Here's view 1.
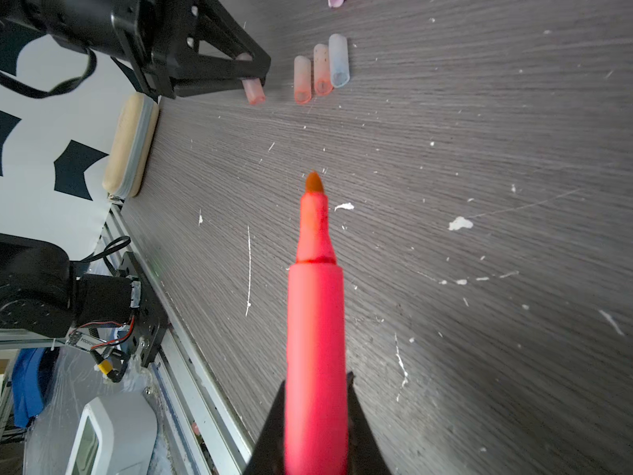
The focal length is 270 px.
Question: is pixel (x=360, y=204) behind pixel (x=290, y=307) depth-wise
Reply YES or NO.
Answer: YES

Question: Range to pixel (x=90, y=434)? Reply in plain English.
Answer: Seen from the camera, pixel (x=90, y=434) lies at a depth of 25.8 cm.

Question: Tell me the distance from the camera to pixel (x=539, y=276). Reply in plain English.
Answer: Looking through the camera, pixel (x=539, y=276) is about 11.6 cm away.

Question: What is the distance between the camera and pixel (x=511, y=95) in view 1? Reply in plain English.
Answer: The range from the camera to pixel (x=511, y=95) in view 1 is 13.8 cm.

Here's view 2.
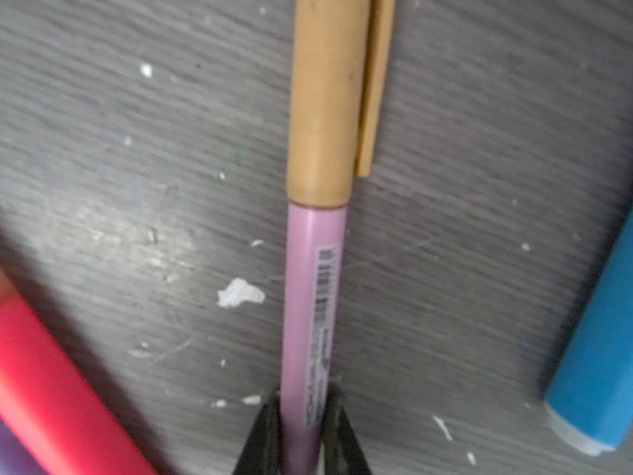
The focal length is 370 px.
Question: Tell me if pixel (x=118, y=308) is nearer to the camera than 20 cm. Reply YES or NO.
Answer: YES

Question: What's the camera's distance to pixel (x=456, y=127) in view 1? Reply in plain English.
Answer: The range from the camera to pixel (x=456, y=127) in view 1 is 15.2 cm.

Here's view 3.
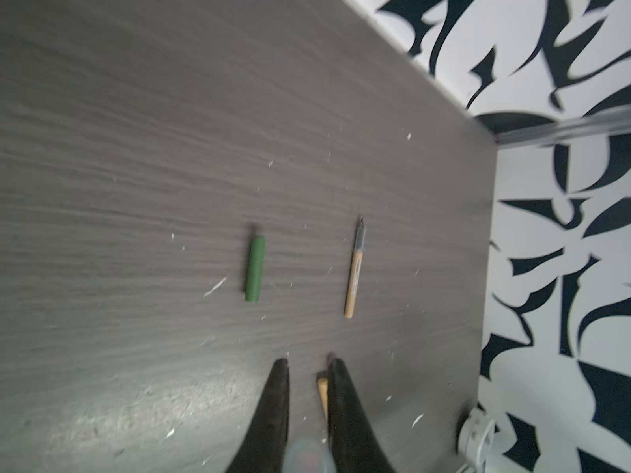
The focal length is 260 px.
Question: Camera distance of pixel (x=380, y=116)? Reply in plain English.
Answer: Pixel (x=380, y=116) has a depth from the camera of 37.8 cm.

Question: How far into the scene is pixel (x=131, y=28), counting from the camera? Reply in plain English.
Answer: Pixel (x=131, y=28) sits 18.7 cm from the camera.

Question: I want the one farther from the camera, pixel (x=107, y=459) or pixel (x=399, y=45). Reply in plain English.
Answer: Of pixel (x=107, y=459) and pixel (x=399, y=45), the more remote from the camera is pixel (x=399, y=45).

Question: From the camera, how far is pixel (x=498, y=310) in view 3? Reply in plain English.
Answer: The camera sees pixel (x=498, y=310) in view 3 at a depth of 70.8 cm.

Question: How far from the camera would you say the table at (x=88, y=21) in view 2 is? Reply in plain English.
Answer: The estimated depth of the table at (x=88, y=21) in view 2 from the camera is 6.7 cm.

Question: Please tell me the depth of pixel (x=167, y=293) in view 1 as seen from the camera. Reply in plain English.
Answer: Pixel (x=167, y=293) in view 1 is at a depth of 33.2 cm.

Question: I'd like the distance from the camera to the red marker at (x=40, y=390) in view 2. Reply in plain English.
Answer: The red marker at (x=40, y=390) in view 2 lies at roughly 8.0 cm from the camera.

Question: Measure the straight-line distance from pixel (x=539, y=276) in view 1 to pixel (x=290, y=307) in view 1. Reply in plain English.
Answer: The actual distance between pixel (x=539, y=276) in view 1 and pixel (x=290, y=307) in view 1 is close to 11.6 cm.

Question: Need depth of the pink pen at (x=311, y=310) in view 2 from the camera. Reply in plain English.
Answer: The depth at the pink pen at (x=311, y=310) in view 2 is 7.7 cm.

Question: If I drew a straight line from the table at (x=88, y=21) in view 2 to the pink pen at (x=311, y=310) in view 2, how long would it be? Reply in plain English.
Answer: A string stretched from the table at (x=88, y=21) in view 2 to the pink pen at (x=311, y=310) in view 2 would measure 6.9 cm.

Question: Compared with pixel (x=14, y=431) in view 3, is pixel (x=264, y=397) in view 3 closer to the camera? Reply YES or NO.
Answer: YES

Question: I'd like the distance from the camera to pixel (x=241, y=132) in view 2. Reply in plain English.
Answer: In camera coordinates, pixel (x=241, y=132) in view 2 has a depth of 7.6 cm.

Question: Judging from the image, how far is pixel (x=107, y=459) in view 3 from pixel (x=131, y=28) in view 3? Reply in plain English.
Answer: As the crow flies, pixel (x=107, y=459) in view 3 to pixel (x=131, y=28) in view 3 is 30.1 cm.

